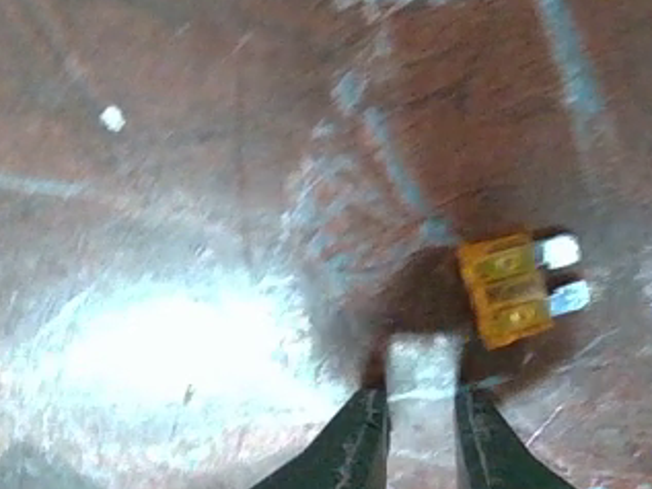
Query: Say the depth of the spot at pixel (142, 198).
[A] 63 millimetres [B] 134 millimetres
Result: [B]
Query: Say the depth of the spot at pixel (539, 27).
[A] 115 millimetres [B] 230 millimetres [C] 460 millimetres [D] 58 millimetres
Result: [A]
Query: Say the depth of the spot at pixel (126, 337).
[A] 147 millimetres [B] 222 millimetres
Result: [A]
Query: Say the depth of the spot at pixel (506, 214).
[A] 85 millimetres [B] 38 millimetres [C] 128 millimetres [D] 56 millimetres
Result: [C]
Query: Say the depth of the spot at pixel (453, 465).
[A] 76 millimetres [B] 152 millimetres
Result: [B]
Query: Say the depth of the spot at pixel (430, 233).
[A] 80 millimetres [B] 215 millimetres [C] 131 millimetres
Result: [C]
